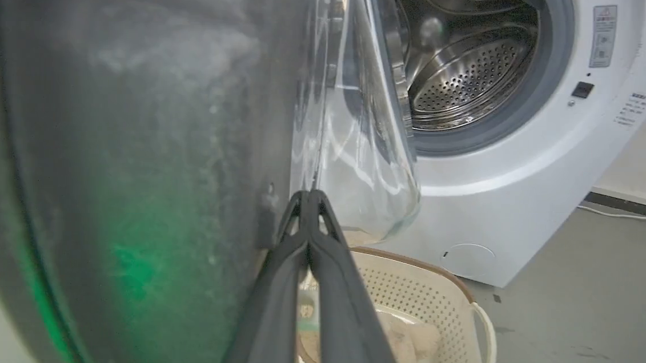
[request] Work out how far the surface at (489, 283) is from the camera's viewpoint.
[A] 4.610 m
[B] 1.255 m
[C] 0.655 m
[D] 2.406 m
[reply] C
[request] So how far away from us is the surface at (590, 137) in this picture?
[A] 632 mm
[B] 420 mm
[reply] B
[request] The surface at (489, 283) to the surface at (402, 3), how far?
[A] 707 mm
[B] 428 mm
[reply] A
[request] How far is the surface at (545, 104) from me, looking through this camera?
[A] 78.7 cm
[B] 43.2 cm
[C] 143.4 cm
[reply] B
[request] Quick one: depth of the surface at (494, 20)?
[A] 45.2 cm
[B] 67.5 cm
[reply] B
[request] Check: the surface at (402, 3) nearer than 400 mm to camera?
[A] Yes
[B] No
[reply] B
